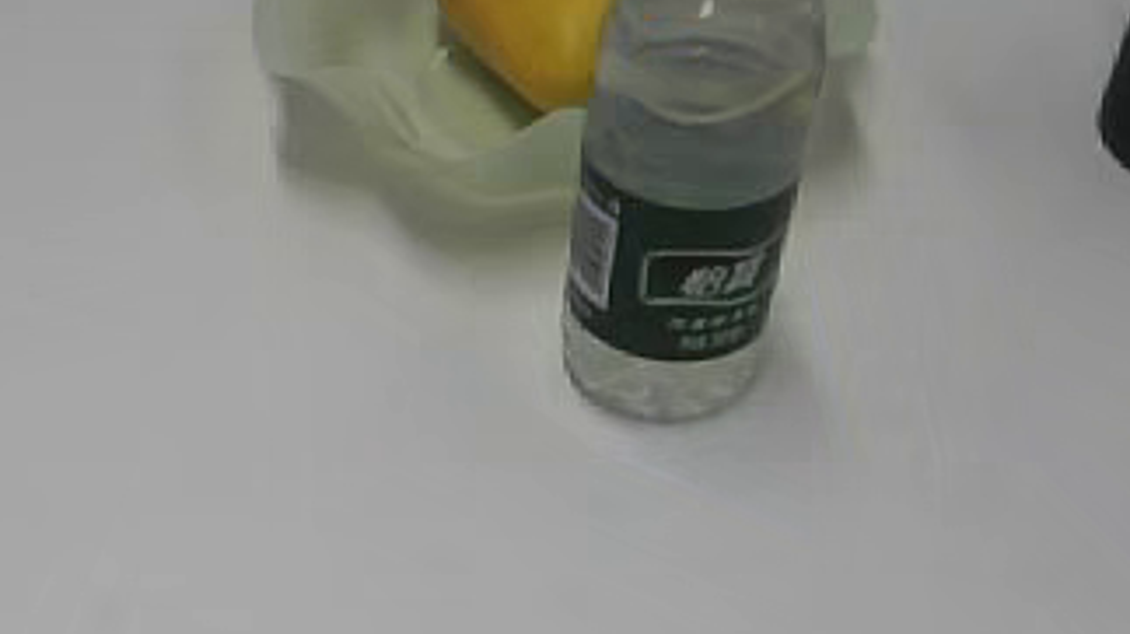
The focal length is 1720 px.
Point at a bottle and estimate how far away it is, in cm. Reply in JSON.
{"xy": [708, 54], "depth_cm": 40.9}
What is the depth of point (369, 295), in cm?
52.7
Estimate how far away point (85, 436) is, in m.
0.487
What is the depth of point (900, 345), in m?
0.509
